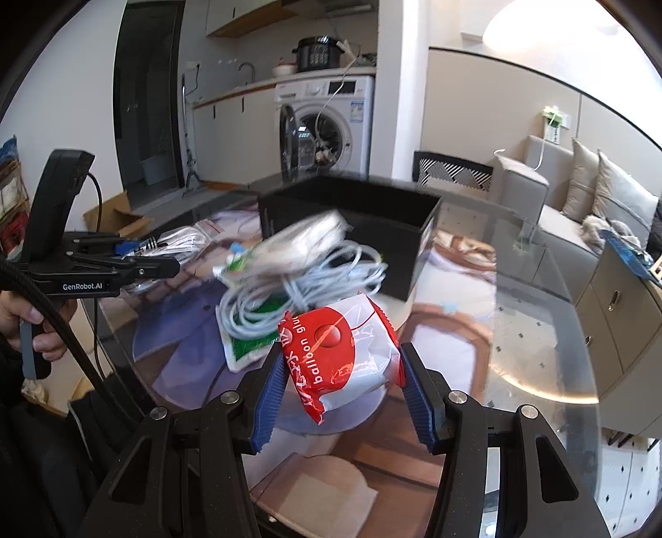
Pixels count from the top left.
extra camera distance the spot at column 556, row 339 compared to the spot at column 178, row 431	5 inches
the spot at column 375, row 275 ↔ the spot at column 241, row 222 distance	11 inches
the spot at column 411, row 301 depth (from camera)	9 inches
the spot at column 241, row 222 minus the spot at column 305, row 304 depth	8 inches
farther target (the spot at column 239, row 427, the spot at column 375, row 275)	the spot at column 375, row 275
d(the spot at column 556, row 339, the spot at column 305, row 304)	10 inches
